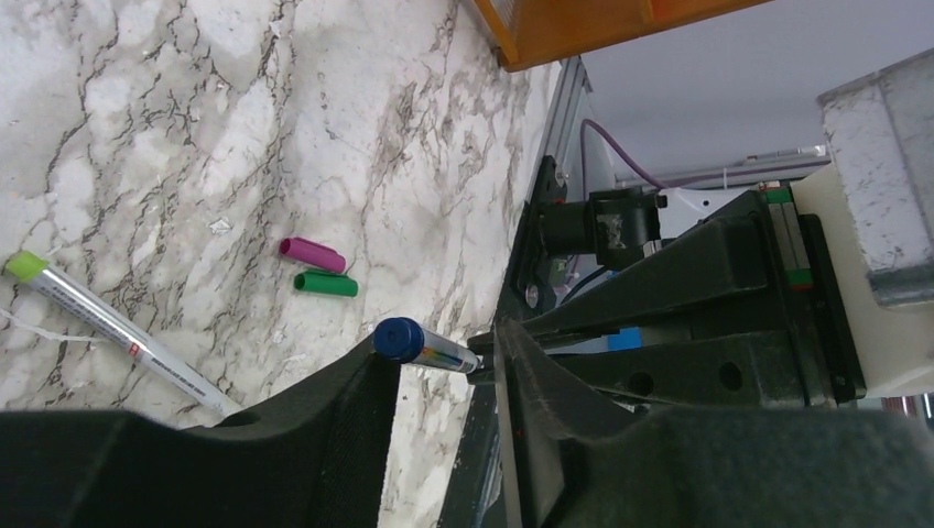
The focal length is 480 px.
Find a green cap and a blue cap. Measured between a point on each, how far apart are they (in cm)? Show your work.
Green cap: pixel (316, 281), depth ≈ 28.2 cm
Blue cap: pixel (397, 334), depth ≈ 11.1 cm
Difference across the image ≈ 7.5 cm
Depth difference = 28.2 − 11.1 = 17.1 cm
Distance = √(difference across the image² + depth difference²) = √(7.5² + 17.1²) = 18.7 cm
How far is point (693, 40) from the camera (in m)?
0.651
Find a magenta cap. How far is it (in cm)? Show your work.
Position in the image: (303, 250)
Edges: (281, 242), (345, 264)
Span in pixels = √((345 − 281)² + (264 − 242)²) = 68 px
Real span ≈ 4.1 cm
Distance from the camera = focal length × real span / span in pixels = 480 × 4.1 / 68 = 28.9 cm
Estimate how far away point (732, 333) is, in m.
0.138
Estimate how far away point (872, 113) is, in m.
0.081
